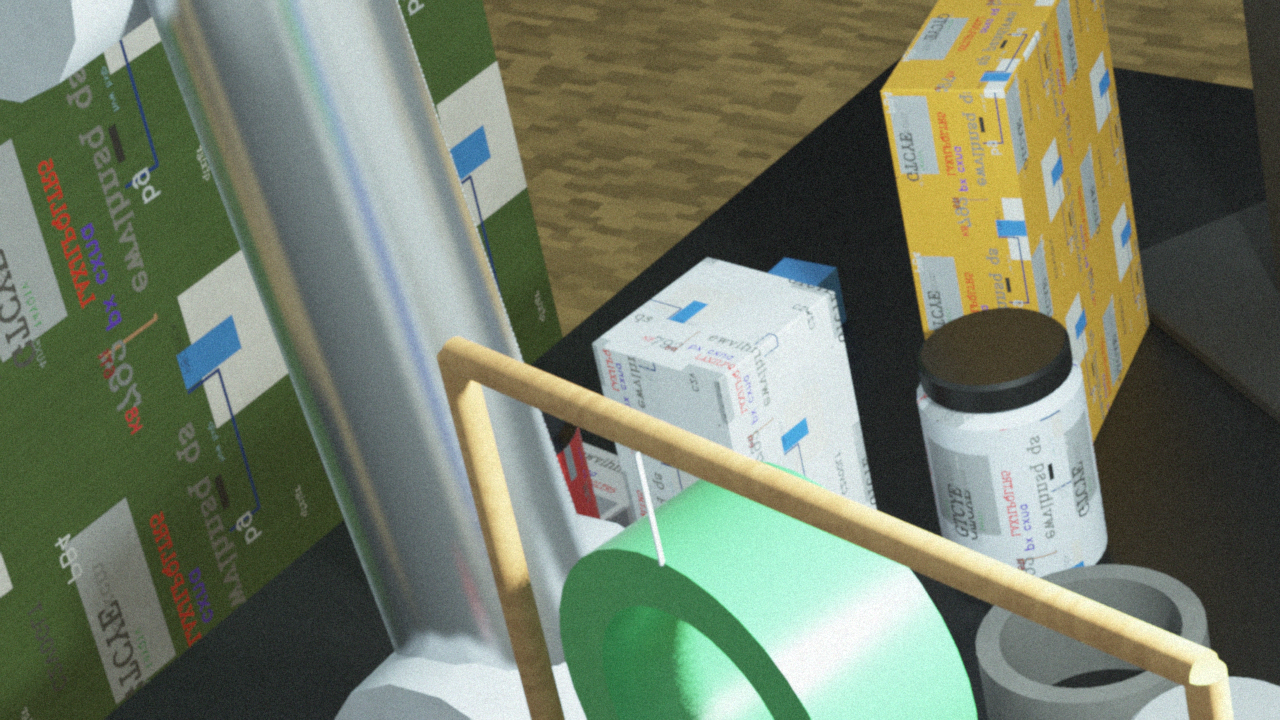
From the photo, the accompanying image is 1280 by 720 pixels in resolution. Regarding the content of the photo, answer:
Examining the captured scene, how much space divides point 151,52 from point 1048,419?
0.74 m

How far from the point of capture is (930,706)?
933 mm

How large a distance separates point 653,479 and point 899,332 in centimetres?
35.4

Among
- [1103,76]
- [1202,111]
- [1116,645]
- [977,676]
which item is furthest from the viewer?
[1202,111]

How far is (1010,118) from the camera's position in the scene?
5.181 ft

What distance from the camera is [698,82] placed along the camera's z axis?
372.4 centimetres

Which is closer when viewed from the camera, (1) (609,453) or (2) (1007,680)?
(2) (1007,680)

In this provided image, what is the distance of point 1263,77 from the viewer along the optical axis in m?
1.70

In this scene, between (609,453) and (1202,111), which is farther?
(1202,111)

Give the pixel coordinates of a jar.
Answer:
(1011, 441)

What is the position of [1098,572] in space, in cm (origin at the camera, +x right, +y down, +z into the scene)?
(19.4, 9.0, 153.9)

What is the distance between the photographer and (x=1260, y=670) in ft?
5.05

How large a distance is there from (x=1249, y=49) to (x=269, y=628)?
53.3cm

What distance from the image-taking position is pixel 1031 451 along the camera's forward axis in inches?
61.88

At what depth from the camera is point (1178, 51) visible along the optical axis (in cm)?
358.0

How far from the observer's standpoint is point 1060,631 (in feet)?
2.65

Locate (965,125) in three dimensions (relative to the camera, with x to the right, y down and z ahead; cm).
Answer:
(14.2, -10.2, 158.7)

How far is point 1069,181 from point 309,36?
54.5 cm
